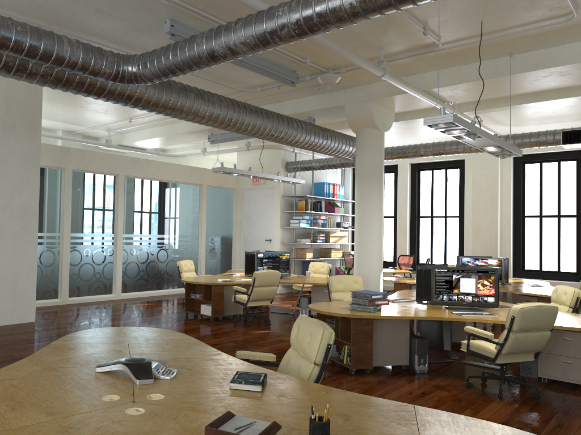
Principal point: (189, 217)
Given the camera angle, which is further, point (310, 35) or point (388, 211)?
point (388, 211)

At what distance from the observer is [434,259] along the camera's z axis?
20706 mm

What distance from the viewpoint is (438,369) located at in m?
6.40

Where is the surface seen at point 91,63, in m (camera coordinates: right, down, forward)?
(-1.07, -1.67, 5.44)

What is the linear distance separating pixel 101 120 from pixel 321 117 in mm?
5492

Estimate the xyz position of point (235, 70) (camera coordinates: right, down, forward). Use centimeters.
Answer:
(77, -250, 855)

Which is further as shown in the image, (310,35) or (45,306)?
(45,306)

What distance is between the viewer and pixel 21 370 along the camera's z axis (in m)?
3.27

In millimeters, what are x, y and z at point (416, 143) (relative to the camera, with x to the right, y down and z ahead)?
(6622, -2184, 14730)

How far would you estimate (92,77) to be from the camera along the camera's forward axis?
5.64m

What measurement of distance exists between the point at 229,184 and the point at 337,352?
29.5 ft

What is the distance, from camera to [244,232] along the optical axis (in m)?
15.2

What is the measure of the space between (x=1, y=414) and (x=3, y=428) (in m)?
0.18

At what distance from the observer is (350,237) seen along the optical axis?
1681 centimetres

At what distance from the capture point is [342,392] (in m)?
2.98

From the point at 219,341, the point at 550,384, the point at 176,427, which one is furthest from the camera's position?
the point at 219,341

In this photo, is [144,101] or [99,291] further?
[99,291]

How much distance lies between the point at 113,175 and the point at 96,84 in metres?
6.14

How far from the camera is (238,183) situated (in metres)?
15.4

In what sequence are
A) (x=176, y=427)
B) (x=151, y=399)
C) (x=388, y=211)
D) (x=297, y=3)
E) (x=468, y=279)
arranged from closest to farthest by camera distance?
(x=176, y=427), (x=151, y=399), (x=297, y=3), (x=468, y=279), (x=388, y=211)

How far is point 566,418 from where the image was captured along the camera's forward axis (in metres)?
4.71

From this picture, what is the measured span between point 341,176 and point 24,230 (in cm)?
1055

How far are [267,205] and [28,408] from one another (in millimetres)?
12509
